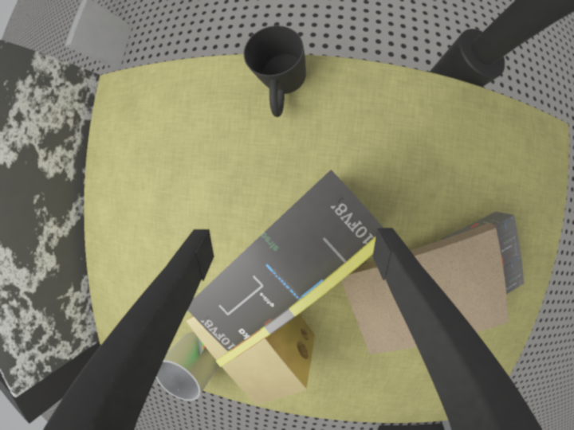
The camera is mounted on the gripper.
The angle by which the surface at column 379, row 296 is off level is 18 deg.
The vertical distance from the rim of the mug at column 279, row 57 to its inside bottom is 72 mm.
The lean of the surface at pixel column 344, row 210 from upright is 90 deg.
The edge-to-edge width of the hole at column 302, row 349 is 29 mm.
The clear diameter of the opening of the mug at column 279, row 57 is 71 mm.
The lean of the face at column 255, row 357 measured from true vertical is 90 deg.
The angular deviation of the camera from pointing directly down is 12 deg.
